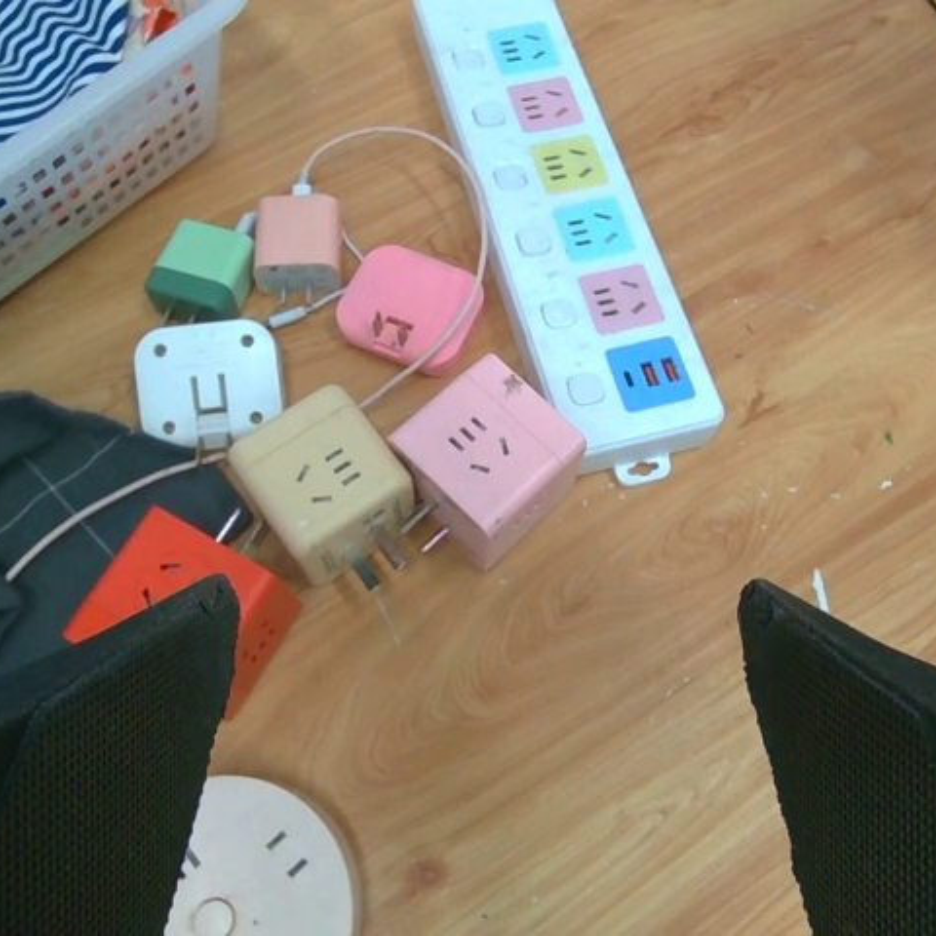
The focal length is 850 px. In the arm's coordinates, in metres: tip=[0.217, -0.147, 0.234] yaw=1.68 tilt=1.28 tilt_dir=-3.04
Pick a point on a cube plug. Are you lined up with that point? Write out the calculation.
Cube plug: pixel (492, 449)
Going straight down, the gripper lands at: (477, 733)
Offset right in the image ≈ 0.004 m
Offset up in the image ≈ 0.103 m
Image right, in the arm's axes = (cos(yaw), sin(yaw)) = (cos(1.68), sin(1.68)) = (-0.109, 0.994)
Image up, in the arm's axes = (-sin(yaw), cos(yaw)) = (-0.994, -0.109)
Move = offset right × image right + offset up × image up = 0.004 × (-0.109, 0.994) + 0.103 × (-0.994, -0.109) = (-0.103, -0.007) m
Target = tip + move = (0.217, -0.147) + (-0.103, -0.007) = (0.114, -0.154) m
Distance to move = √((-0.103)² + (-0.007)²) = 0.103 m
Lined up (within 0.02 m)? 0.103 ≥ 0.02, so no
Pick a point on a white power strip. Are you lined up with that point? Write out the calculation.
White power strip: pixel (613, 351)
Going straight down, the gripper lands at: (477, 733)
Offset right in the image ≈ 0.060 m
Offset up in the image ≈ 0.168 m
Image right, in the arm's axes = (cos(yaw), sin(yaw)) = (cos(1.68), sin(1.68)) = (-0.109, 0.994)
Image up, in the arm's axes = (-sin(yaw), cos(yaw)) = (-0.994, -0.109)
Move = offset right × image right + offset up × image up = 0.060 × (-0.109, 0.994) + 0.168 × (-0.994, -0.109) = (-0.174, 0.041) m
Target = tip + move = (0.217, -0.147) + (-0.174, 0.041) = (0.043, -0.106) m
Distance to move = √((-0.174)² + 0.041²) = 0.179 m
Lined up (within 0.02 m)? 0.179 ≥ 0.02, so no
